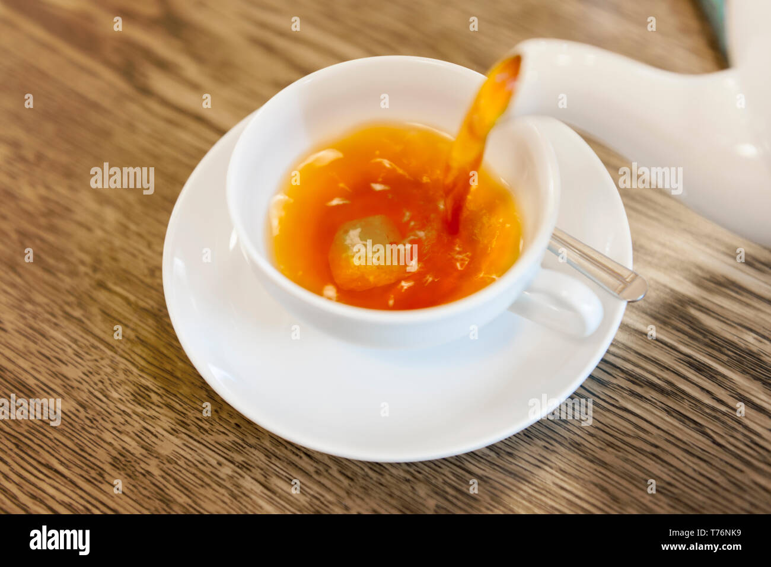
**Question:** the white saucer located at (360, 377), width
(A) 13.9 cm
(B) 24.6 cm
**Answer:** (A)

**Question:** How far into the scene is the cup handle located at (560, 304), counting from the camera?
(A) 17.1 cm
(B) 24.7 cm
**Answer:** (B)

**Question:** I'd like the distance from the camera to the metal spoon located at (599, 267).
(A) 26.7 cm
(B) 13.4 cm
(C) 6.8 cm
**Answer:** (A)

